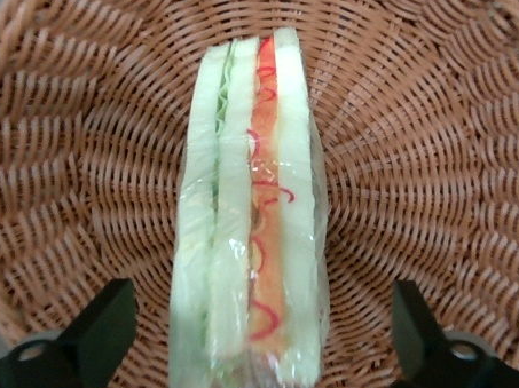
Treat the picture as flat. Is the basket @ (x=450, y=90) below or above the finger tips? above
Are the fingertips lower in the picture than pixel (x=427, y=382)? no
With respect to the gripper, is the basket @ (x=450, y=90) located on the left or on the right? right
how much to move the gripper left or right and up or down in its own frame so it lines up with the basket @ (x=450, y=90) right by 0.091 m; up by 0.069 m
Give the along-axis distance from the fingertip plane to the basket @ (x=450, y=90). 0.079 m
